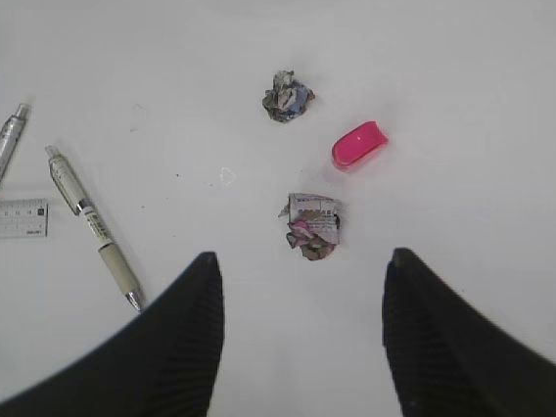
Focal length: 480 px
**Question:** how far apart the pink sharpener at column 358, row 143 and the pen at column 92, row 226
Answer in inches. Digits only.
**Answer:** 8

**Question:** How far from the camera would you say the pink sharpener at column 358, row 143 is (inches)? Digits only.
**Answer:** 12

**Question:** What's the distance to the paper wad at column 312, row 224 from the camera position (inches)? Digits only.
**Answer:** 12

